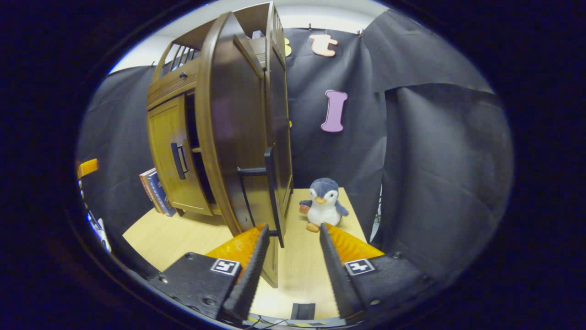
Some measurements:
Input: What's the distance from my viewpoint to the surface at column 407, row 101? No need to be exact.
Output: roughly 46 centimetres
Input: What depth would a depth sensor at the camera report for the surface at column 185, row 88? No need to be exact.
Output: roughly 30 centimetres
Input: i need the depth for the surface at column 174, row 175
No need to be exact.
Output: roughly 43 centimetres
